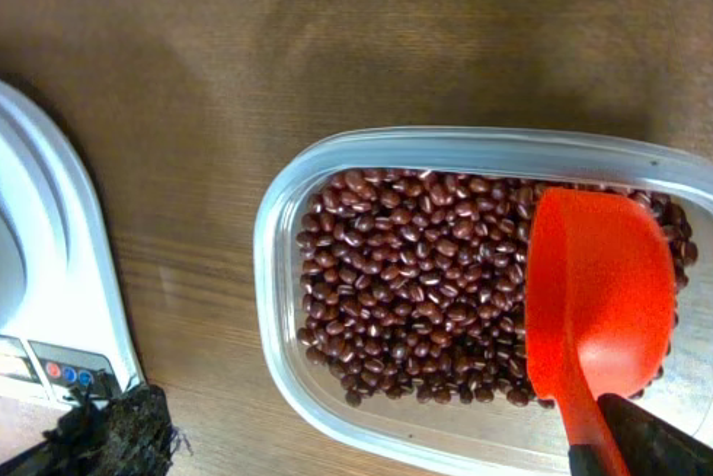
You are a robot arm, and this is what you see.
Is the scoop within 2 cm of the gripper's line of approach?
Nope.
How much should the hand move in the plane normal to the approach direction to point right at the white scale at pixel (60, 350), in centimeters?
Left 20.7 cm, then down 11.6 cm.
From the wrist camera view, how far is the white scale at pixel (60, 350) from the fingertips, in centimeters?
29.1 cm.
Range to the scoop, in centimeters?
11.2 cm.
